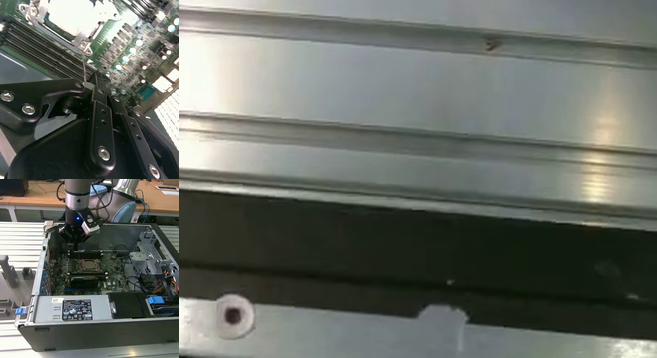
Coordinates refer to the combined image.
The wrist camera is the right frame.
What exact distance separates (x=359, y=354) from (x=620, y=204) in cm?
20.9

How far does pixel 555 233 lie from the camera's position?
7.3 cm

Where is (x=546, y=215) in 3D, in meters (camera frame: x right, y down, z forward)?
(0.048, 0.014, 0.257)

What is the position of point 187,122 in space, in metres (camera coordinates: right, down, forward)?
(-0.088, -0.022, 0.242)

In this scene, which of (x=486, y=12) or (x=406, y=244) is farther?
(x=486, y=12)

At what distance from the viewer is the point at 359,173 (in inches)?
9.82

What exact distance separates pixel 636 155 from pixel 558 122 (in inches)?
1.28

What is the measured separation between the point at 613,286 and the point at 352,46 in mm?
197

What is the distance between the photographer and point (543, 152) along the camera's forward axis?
0.855 ft

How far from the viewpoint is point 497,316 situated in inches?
2.82

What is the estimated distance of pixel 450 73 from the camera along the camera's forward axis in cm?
25.8

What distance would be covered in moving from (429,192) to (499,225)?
0.181m

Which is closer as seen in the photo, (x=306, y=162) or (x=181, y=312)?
(x=181, y=312)

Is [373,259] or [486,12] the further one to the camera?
[486,12]

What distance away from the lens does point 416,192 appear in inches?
9.91

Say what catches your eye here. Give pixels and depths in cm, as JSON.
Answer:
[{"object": "case wall", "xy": [287, 13], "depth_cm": 24.9}]

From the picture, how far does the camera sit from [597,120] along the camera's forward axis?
0.863ft

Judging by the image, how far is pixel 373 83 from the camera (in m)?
0.253
